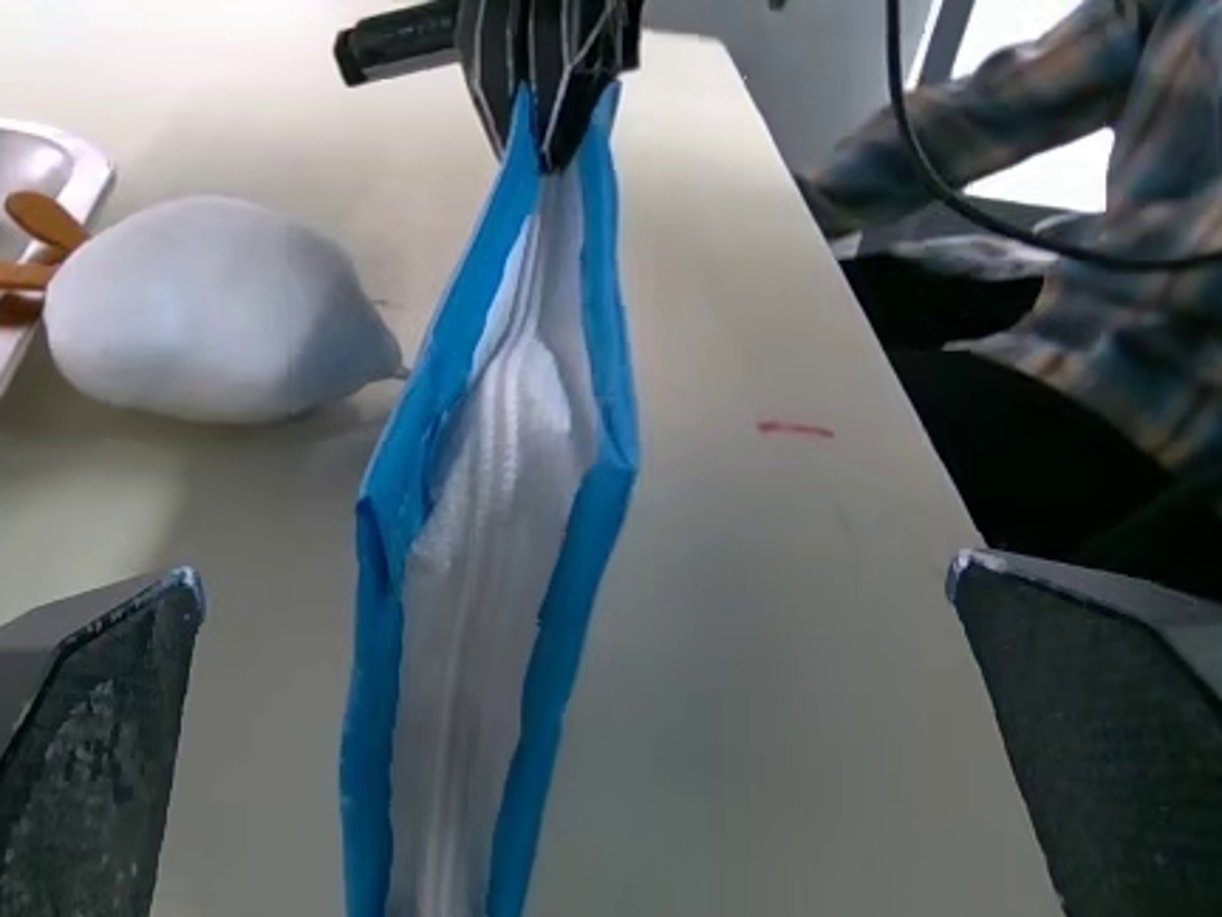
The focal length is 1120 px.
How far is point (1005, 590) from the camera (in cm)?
9.3
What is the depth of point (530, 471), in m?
0.137
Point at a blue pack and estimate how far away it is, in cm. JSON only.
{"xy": [493, 499], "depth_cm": 13.6}
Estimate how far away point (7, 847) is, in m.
0.063
